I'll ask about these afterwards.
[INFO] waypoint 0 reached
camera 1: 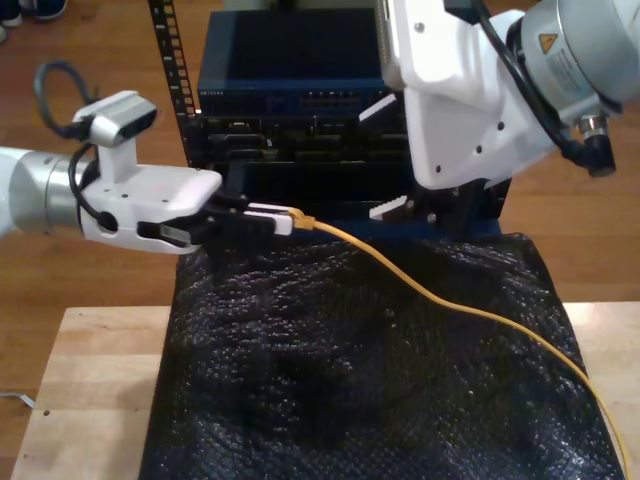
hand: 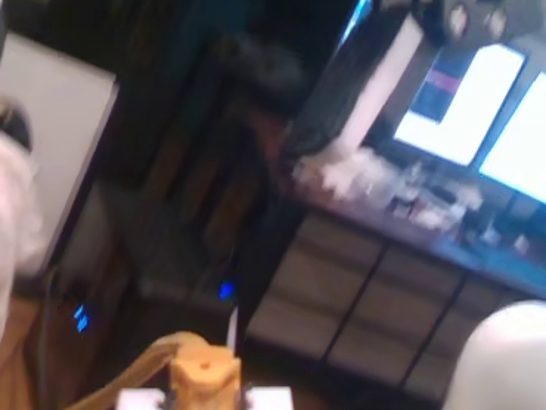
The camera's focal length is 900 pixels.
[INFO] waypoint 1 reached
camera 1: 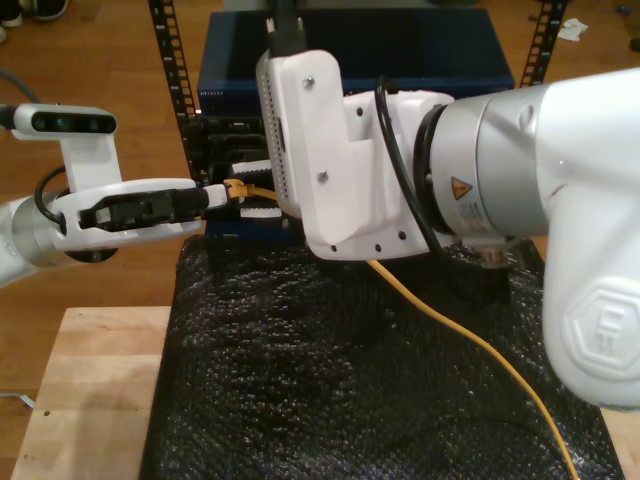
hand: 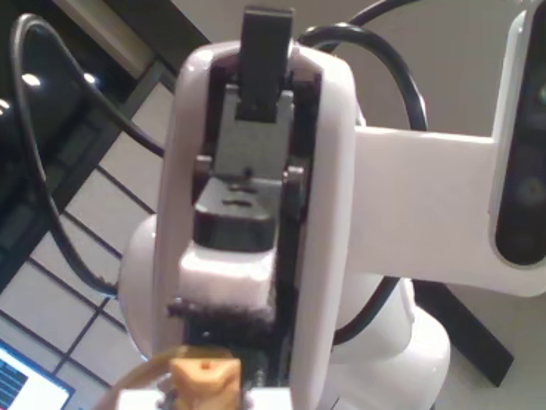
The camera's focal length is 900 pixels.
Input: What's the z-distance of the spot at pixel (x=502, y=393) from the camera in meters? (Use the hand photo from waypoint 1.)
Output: The z-distance from the camera to the spot at pixel (x=502, y=393) is 3.37 m.
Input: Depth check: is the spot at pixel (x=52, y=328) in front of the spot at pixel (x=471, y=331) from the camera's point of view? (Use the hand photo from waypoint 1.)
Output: yes
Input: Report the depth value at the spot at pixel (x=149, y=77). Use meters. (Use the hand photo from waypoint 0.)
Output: The z-distance from the camera to the spot at pixel (x=149, y=77) is 2.35 m.
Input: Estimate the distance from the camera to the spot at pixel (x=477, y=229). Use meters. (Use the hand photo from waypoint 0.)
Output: In camera coordinates, the spot at pixel (x=477, y=229) has a depth of 2.13 m.
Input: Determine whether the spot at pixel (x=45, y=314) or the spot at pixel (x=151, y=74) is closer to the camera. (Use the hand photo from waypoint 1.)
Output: In the depth comparison of the spot at pixel (x=45, y=314) and the spot at pixel (x=151, y=74), the closer one is the spot at pixel (x=45, y=314).
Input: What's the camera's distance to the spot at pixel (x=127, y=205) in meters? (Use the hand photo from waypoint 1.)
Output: The camera is separated from the spot at pixel (x=127, y=205) by 3.00 m.
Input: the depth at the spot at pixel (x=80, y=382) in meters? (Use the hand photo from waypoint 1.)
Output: The estimated depth of the spot at pixel (x=80, y=382) from the camera is 2.60 m.
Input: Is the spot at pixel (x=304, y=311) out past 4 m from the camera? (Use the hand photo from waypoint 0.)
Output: no
